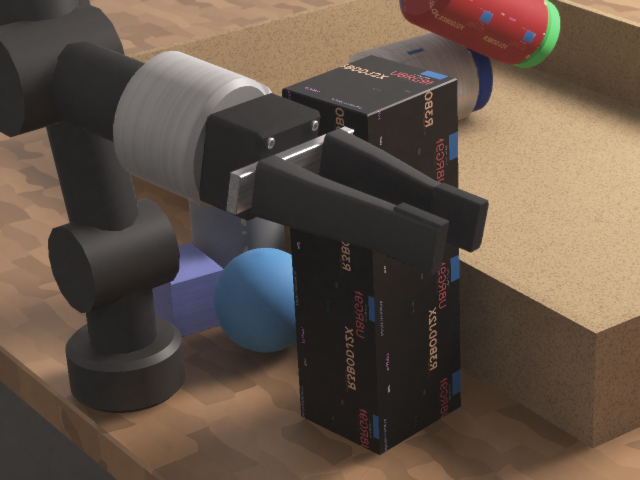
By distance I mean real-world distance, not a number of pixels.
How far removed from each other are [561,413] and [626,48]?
53.3cm

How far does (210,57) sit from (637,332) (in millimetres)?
598

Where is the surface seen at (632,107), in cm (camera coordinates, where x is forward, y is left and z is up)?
(141.4, -26.9, 11.4)

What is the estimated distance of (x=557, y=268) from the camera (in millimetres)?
1143

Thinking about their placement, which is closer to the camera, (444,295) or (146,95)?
(146,95)

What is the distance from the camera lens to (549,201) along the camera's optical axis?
1245 millimetres

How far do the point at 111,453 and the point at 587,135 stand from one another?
0.557 meters

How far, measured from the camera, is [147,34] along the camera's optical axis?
166.7 centimetres

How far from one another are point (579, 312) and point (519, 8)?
0.330 metres

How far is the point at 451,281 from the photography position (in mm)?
946

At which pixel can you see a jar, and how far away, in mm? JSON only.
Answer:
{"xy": [491, 26], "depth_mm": 1306}

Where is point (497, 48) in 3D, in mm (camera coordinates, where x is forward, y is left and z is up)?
(1329, -143, 155)

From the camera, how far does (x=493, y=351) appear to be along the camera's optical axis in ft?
3.272

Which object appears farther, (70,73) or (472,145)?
(472,145)

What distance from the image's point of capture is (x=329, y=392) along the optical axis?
958 millimetres

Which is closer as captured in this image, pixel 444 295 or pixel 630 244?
pixel 444 295

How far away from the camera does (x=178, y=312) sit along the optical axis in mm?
1075

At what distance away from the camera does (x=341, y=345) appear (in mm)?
935

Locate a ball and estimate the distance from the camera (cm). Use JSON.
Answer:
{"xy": [257, 300], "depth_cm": 102.1}
